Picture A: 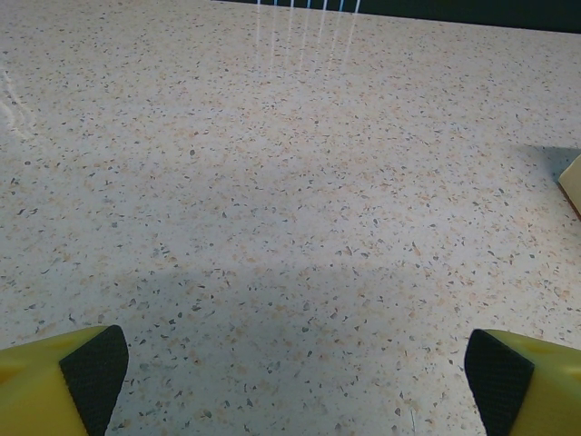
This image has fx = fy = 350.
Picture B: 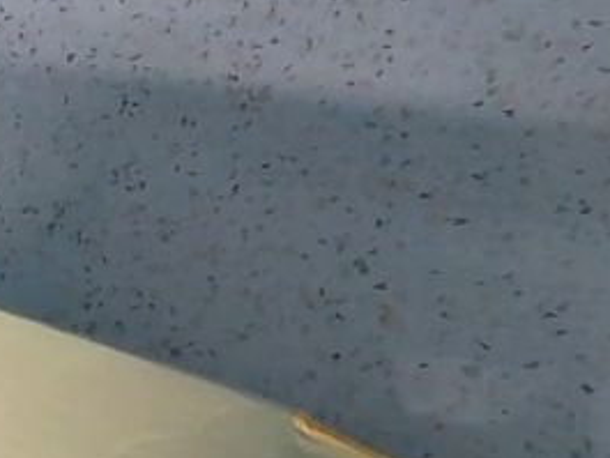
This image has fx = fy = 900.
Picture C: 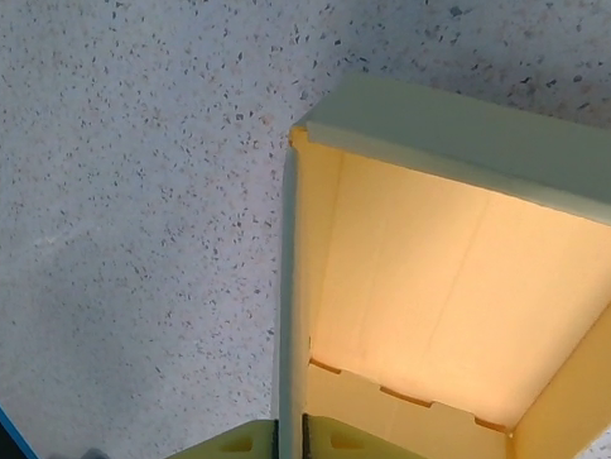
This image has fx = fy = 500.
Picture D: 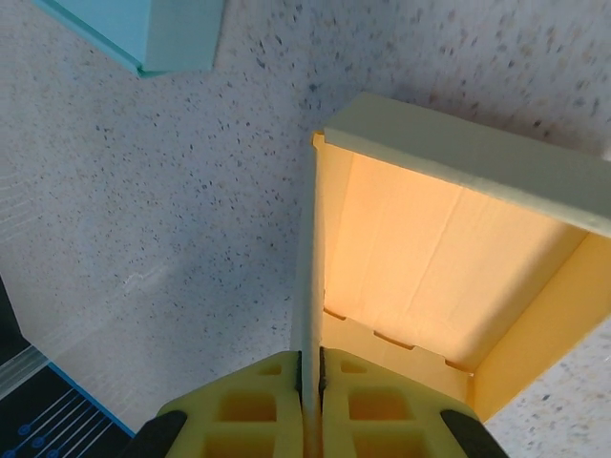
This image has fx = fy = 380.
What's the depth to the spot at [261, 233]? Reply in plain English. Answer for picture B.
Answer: Approximately 25.7 cm.
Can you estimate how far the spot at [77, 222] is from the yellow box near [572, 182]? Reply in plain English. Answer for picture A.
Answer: approx 31.5 cm
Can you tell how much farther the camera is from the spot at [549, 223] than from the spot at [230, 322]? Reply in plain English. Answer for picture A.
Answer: The spot at [549, 223] is farther by 5.9 cm.
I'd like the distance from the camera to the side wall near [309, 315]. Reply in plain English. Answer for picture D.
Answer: About 8.6 cm from the camera.
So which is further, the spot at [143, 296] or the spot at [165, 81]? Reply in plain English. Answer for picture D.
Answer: The spot at [143, 296] is more distant.
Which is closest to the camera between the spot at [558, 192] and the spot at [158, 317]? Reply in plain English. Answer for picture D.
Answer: The spot at [558, 192] is closest.
